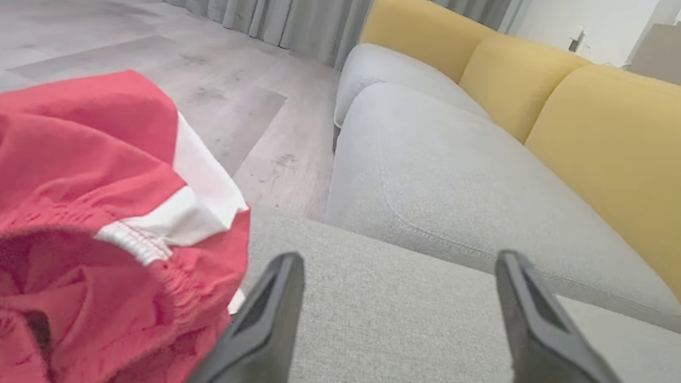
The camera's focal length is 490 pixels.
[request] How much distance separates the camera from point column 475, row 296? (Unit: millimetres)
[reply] 421 millimetres
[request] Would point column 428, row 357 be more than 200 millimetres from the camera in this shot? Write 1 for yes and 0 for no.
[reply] 1
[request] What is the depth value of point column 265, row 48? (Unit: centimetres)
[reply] 336.2 centimetres
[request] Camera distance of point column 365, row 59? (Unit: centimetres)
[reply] 210.9 centimetres
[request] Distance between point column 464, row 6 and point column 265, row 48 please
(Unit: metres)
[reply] 1.414 metres
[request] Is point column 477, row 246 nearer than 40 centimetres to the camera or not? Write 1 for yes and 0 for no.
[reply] 0
